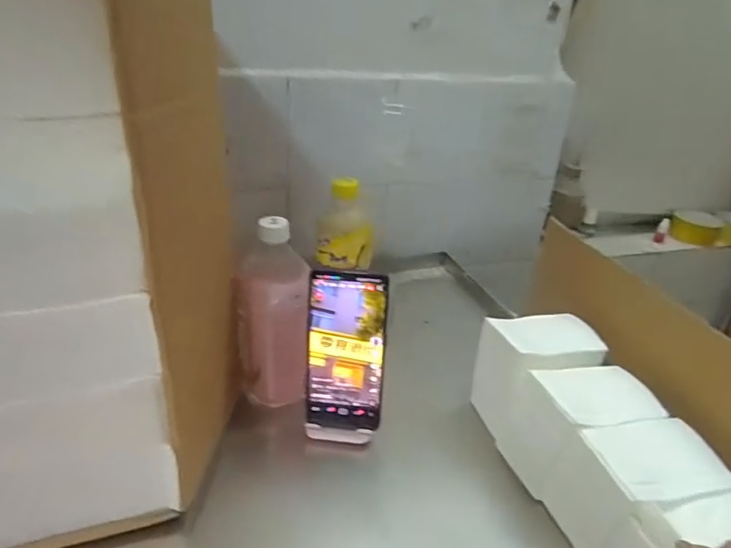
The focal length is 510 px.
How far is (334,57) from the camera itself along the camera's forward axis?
2.192ft

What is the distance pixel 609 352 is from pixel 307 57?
498 mm

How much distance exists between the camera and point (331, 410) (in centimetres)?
50.9

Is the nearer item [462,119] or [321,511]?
[321,511]

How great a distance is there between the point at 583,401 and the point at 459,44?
512 mm

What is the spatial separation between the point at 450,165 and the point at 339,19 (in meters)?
0.259

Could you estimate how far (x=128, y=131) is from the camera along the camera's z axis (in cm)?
29.0

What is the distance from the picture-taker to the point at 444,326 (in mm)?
718

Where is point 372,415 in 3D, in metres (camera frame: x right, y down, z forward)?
(0.006, 0.140, 0.507)

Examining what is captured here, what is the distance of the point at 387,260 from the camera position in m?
0.836

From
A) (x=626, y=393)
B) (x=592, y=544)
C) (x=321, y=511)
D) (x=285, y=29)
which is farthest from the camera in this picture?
(x=285, y=29)

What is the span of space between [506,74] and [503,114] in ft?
0.190

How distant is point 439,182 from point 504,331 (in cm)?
34.3

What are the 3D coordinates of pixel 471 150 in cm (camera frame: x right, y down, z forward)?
(15.7, -18.5, 77.0)

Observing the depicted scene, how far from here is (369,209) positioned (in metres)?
0.791

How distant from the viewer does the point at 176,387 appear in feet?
1.238

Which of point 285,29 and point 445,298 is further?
point 445,298

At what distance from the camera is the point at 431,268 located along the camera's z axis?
83.7 cm

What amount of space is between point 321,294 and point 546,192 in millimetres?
542

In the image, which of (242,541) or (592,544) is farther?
(242,541)

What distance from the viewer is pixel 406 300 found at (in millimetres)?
776

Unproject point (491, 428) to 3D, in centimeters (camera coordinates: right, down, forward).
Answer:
(12.7, 15.7, 52.0)

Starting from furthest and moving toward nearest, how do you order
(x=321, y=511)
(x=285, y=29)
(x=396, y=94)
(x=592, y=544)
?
(x=396, y=94) → (x=285, y=29) → (x=321, y=511) → (x=592, y=544)
